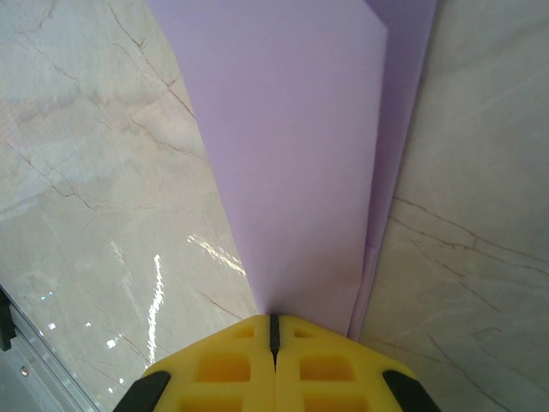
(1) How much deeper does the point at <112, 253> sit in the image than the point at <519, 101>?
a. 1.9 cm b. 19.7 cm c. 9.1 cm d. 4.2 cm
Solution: c
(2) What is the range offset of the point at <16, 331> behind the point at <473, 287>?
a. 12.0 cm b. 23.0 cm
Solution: b
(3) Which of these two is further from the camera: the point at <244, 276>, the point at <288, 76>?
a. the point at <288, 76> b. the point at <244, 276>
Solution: b
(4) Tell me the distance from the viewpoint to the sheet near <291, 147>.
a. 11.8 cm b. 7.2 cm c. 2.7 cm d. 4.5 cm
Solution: b
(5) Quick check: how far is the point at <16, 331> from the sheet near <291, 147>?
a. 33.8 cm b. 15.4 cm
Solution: a
